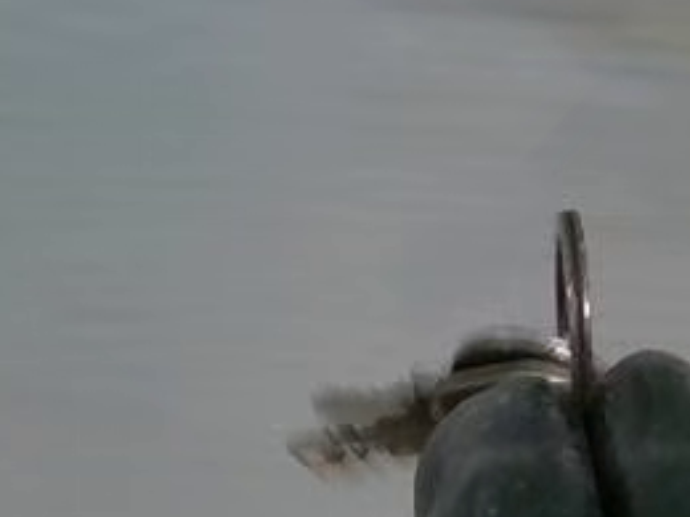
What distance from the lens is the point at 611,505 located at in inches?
2.81

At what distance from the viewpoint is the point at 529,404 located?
0.089 m

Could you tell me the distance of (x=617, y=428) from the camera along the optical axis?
8.6 cm

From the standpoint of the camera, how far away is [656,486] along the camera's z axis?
69 mm

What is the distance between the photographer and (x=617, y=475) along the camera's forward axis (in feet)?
0.243
